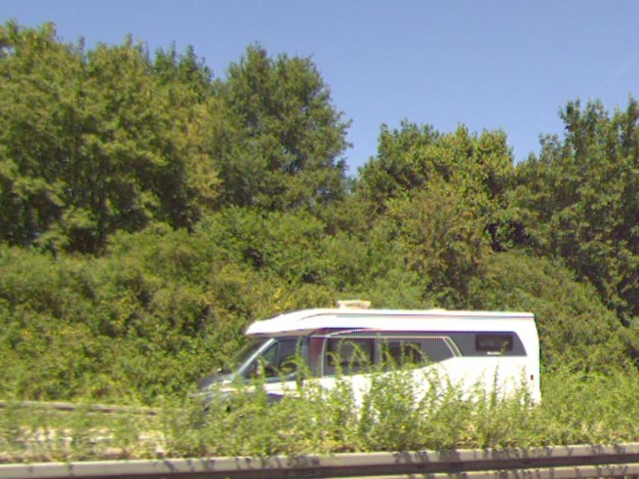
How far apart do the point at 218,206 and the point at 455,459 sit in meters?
30.2

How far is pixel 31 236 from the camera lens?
116ft

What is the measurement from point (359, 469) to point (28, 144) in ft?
103

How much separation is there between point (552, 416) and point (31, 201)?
29711 millimetres

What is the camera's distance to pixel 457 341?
20338 millimetres

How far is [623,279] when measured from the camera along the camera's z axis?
119ft

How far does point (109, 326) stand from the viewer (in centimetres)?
3044

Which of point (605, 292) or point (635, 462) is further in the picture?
point (605, 292)

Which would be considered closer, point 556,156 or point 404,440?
point 404,440

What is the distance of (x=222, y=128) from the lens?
39431mm

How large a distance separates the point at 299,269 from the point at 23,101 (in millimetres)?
9788

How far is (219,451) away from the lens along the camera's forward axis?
7.41 meters

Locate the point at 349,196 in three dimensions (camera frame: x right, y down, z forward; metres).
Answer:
(1.32, -1.69, 40.84)

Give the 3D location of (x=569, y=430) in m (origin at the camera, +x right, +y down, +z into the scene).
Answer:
(2.22, 1.65, 8.40)

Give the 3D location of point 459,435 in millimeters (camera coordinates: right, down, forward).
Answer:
(1180, 1610, 8155)

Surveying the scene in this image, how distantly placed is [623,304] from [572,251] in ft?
13.2

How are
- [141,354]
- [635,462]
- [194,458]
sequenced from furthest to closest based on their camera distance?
[141,354]
[635,462]
[194,458]

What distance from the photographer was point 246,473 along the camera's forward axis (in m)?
7.48

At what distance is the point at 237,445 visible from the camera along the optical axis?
7.45 metres

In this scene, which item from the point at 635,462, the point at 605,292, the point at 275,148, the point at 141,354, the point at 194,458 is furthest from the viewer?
the point at 275,148

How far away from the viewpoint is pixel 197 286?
3135cm

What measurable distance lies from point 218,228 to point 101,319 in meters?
5.49

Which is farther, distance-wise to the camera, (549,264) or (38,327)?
(549,264)
